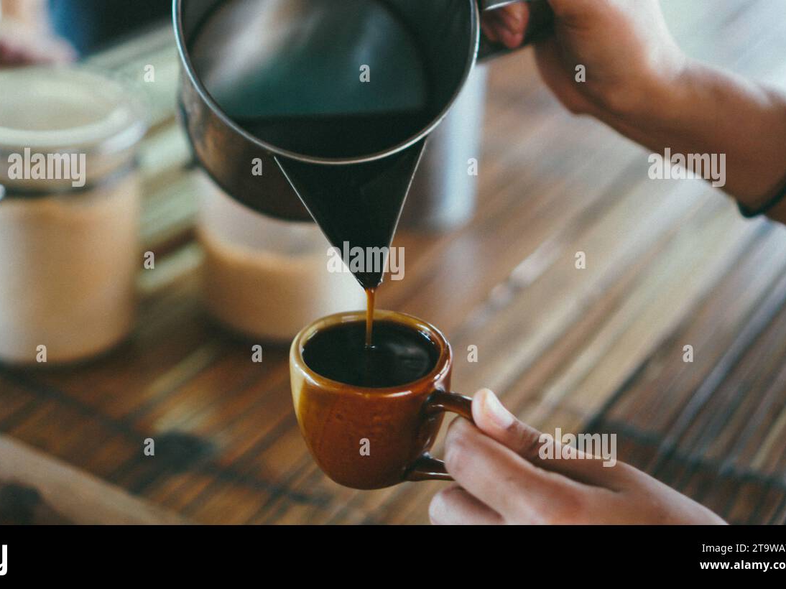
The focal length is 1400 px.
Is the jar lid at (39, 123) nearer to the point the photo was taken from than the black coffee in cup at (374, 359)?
No
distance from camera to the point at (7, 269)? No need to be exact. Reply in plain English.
The point at (7, 269) has a depth from the camera of 0.73 m.
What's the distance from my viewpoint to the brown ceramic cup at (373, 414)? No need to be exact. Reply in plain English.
The depth at the brown ceramic cup at (373, 414) is 0.54 m.
